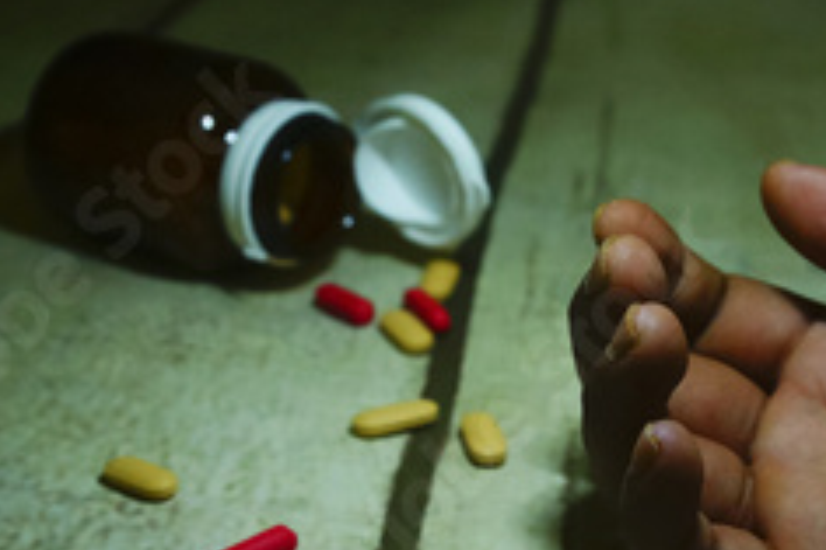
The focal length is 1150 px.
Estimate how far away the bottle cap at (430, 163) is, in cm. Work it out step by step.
Edges: (422, 95), (422, 248)
Real size ≈ 4.2 cm
Size in the image = 248 − 95 = 153 px
Depth = focal length × real size / size in the image = 1150 × 4.2 / 153 = 31.6 cm
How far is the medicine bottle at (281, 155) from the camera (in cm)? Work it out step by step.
Edges: (23, 117), (483, 219)
Real size ≈ 12.1 cm
Size in the image = √((483 − 23)² + (219 − 117)²) = 471 px
Depth = focal length × real size / size in the image = 1150 × 12.1 / 471 = 29.5 cm
